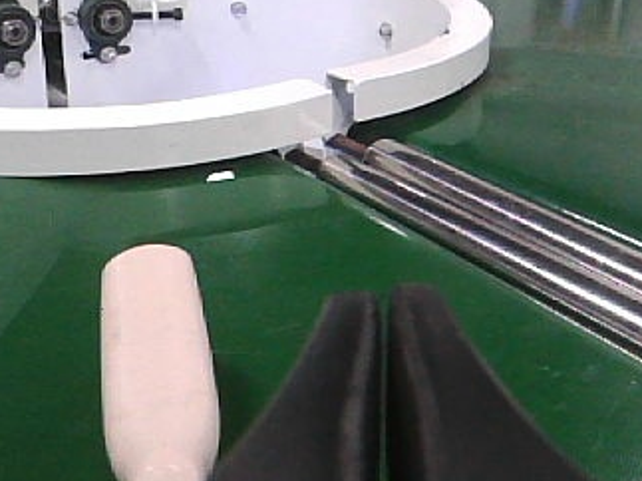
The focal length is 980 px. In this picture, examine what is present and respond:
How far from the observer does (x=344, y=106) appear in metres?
0.705

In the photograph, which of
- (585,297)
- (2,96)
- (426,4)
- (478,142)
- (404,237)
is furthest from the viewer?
(2,96)

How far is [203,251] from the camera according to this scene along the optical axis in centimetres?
55.3

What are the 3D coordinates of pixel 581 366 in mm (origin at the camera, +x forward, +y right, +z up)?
(453, 119, -57)

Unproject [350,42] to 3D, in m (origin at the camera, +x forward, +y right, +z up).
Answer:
(1.099, 0.034, 0.224)

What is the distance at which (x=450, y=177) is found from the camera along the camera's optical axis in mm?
653

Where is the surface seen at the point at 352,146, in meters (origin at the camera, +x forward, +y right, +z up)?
(0.699, 0.023, 0.067)

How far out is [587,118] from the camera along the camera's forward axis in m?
0.766

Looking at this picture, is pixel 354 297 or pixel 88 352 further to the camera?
pixel 88 352

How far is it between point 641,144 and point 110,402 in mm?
495

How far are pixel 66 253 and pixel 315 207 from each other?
147 millimetres

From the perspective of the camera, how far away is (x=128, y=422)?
326 mm

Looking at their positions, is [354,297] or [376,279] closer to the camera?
[354,297]

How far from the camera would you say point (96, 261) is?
0.544 metres

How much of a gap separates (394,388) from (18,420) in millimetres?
350

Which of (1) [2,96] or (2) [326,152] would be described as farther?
(1) [2,96]

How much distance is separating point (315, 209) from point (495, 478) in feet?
1.726

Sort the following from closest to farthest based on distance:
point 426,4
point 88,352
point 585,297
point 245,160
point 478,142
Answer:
point 88,352, point 585,297, point 245,160, point 478,142, point 426,4

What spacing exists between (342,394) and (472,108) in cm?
71.5

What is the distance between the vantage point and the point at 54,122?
0.629 meters

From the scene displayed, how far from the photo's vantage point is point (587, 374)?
448mm

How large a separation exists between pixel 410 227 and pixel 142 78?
662 mm

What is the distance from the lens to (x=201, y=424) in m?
0.328
